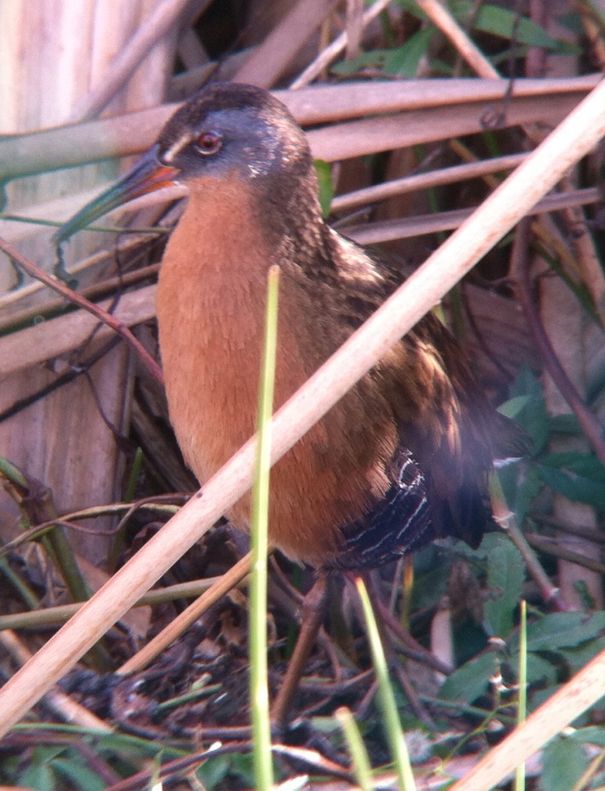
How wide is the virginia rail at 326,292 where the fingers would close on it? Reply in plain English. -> The physical width of the virginia rail at 326,292 comes out to 7.4 cm.
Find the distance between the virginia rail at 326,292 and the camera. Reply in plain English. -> In camera coordinates, the virginia rail at 326,292 has a depth of 43.4 cm.
